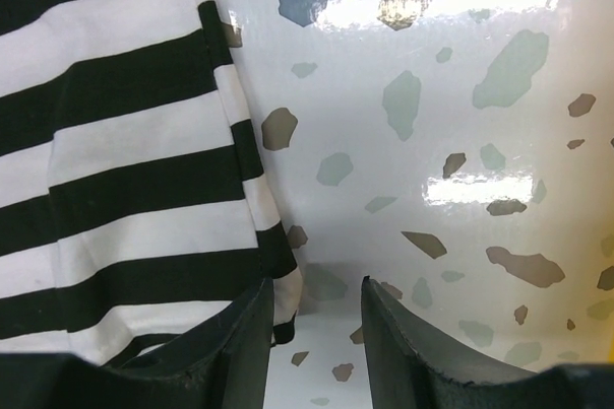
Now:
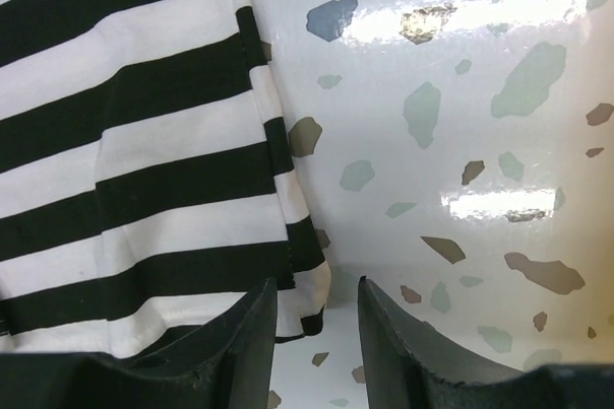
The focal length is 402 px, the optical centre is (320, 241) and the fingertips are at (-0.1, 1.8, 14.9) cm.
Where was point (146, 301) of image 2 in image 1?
[110, 311]
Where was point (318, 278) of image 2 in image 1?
[290, 285]
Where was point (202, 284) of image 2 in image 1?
[169, 293]
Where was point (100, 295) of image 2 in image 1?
[59, 305]
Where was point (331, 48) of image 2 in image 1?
[306, 33]
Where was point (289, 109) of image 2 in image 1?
[262, 99]
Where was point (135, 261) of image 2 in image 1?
[96, 269]
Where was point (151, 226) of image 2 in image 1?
[112, 233]
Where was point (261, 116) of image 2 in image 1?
[228, 118]
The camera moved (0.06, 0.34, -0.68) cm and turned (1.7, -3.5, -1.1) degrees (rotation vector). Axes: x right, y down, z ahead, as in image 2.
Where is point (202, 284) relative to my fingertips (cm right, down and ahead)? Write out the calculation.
Same point in image 1: (169, 293)
Lens distortion: too large to triangulate
Depth ~ 17.4 cm
Right of the camera = (x - centre x) * depth / focal length = (202 - 320) * 17.4 / 402 = -5.1 cm
Down from the camera = (y - centre y) * depth / focal length = (284 - 241) * 17.4 / 402 = 1.9 cm
Offset = (right, down, depth) - fingertips = (-5.1, 1.9, 17.4) - (-0.1, 1.8, 14.9) = (-5.0, 0.1, 2.5) cm
Between the fingers? no
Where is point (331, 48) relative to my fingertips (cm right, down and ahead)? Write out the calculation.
Same point in image 1: (306, 33)
Lens distortion: small
Without the rotation = (306, 33) rotated by (-1.7, 3.5, 1.1) degrees = (334, 48)
Parallax in x = 334 - 331 = 3 px, too small to triangulate
Depth ~ 14.1 cm
Right of the camera = (x - centre x) * depth / focal length = (331 - 320) * 14.1 / 402 = 0.4 cm
Down from the camera = (y - centre y) * depth / focal length = (48 - 241) * 14.1 / 402 = -6.8 cm
Offset = (right, down, depth) - fingertips = (0.4, -6.8, 14.1) - (-0.1, 1.8, 14.9) = (0.5, -8.6, -0.8) cm
Between the fingers? no
